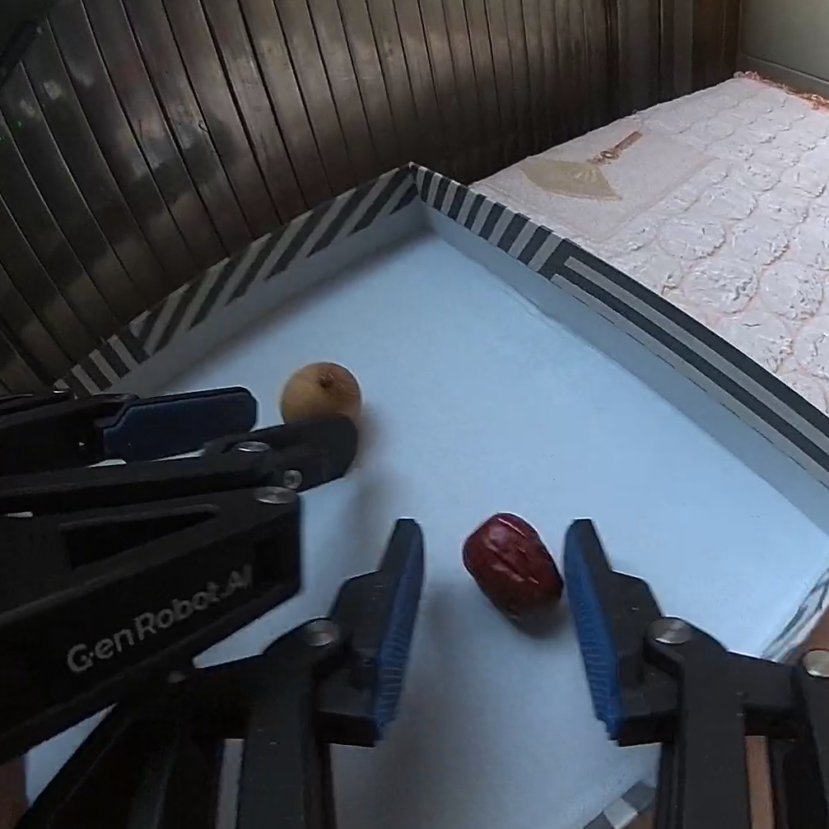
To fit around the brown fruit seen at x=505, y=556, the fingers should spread 1.8 cm.
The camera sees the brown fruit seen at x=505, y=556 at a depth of 11.5 cm.
